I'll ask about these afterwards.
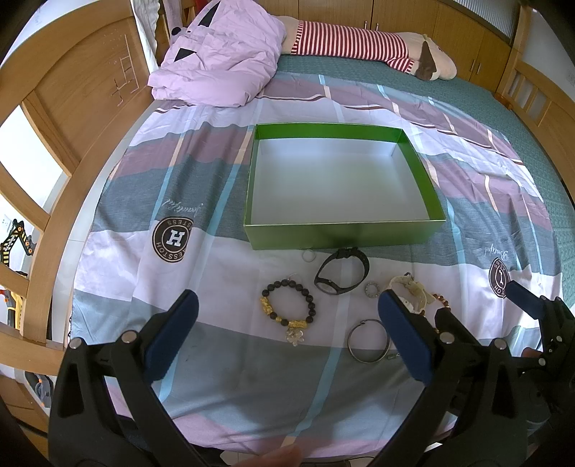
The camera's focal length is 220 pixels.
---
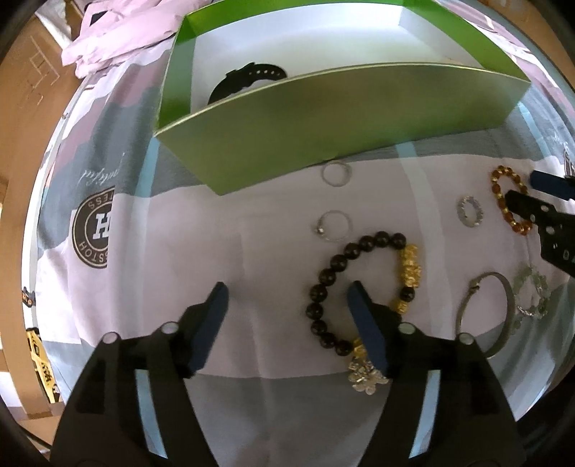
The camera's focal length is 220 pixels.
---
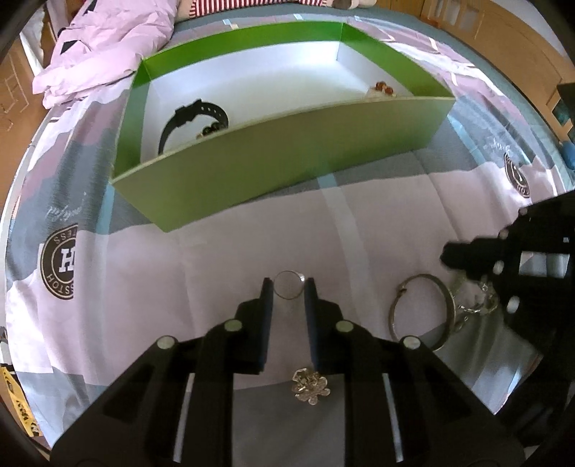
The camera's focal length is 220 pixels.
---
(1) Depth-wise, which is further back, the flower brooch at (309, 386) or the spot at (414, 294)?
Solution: the spot at (414, 294)
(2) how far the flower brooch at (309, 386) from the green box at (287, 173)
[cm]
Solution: 13.9 cm
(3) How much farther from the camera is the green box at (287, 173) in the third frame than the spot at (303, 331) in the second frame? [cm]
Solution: 3.8 cm
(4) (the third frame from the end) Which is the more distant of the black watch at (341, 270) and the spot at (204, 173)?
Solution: the spot at (204, 173)
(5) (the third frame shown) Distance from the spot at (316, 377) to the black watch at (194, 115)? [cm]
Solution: 23.1 cm
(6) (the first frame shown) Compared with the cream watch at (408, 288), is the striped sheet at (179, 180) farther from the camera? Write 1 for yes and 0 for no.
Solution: 1
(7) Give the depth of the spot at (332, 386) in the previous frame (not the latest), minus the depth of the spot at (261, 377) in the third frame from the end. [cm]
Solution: -12.4 cm
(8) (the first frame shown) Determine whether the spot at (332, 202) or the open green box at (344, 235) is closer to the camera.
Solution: the open green box at (344, 235)
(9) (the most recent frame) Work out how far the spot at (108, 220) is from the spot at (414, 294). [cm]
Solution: 26.3 cm
